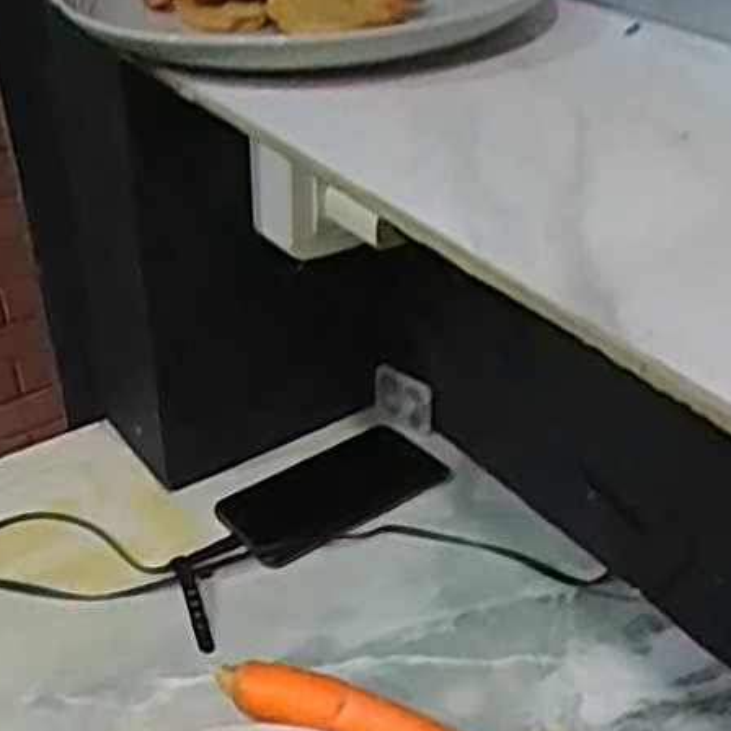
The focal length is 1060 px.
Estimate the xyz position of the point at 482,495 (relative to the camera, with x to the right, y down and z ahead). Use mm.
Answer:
(80, 90, 735)

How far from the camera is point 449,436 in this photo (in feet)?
2.594

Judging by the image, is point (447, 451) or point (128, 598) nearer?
point (128, 598)

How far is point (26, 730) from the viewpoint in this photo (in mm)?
581

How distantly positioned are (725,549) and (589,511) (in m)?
0.136

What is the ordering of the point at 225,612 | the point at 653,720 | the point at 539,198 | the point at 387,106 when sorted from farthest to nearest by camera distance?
the point at 225,612
the point at 653,720
the point at 387,106
the point at 539,198

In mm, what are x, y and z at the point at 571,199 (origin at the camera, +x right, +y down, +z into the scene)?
(76, -61, 399)

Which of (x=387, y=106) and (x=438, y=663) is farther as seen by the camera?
(x=438, y=663)

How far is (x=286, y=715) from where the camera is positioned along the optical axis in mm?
563

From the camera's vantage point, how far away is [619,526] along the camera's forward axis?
65.0 centimetres

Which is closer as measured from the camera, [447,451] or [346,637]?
[346,637]

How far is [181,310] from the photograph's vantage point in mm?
742

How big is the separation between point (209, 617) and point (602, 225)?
378 mm

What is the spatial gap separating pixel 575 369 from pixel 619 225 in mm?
236

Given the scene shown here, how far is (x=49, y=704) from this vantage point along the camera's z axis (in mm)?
594

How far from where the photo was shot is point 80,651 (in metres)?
0.622

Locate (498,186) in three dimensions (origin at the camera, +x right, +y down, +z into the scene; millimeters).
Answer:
(49, -66, 400)

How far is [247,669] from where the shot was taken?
1.914 feet

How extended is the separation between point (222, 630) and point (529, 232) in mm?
365

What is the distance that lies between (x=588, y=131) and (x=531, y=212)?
90 mm

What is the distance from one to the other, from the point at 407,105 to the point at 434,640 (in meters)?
0.322

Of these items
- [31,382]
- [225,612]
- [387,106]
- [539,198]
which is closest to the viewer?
[539,198]

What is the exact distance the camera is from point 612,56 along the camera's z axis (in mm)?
531
